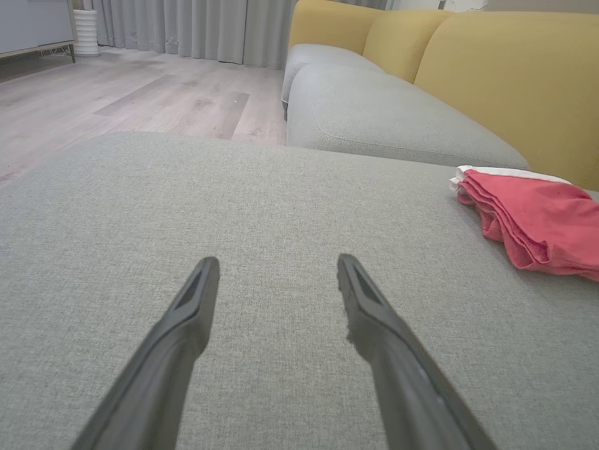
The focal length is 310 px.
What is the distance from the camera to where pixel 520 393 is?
19.5 centimetres

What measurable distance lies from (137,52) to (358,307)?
13.420 feet

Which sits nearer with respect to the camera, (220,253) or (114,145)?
(220,253)

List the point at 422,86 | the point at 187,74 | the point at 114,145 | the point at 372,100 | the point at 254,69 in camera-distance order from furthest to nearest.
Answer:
the point at 254,69
the point at 187,74
the point at 422,86
the point at 372,100
the point at 114,145

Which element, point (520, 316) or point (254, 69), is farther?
point (254, 69)

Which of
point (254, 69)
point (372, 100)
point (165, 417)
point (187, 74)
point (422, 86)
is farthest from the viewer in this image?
point (254, 69)

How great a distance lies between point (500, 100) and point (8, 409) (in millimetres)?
1234

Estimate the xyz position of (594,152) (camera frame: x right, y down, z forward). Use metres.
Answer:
(0.645, -0.158, 0.688)

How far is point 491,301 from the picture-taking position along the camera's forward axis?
0.815 ft

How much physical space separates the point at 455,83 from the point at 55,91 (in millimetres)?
2147

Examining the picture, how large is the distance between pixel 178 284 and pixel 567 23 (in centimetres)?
114.8

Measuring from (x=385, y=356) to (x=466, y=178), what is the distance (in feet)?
1.087

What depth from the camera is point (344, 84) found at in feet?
3.529

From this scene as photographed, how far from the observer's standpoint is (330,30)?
2.650m

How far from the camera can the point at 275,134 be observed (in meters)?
1.675

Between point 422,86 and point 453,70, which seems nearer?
point 453,70

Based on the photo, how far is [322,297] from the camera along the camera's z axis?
8.82 inches

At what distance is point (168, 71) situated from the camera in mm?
2624

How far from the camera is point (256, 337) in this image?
0.192m

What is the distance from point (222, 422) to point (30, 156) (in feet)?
4.522

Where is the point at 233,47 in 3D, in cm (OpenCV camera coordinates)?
(-74.2, -199.8, 343.2)

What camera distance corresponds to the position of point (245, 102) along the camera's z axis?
212.9cm

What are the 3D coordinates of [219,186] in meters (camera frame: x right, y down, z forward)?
(-0.087, -0.042, 0.329)
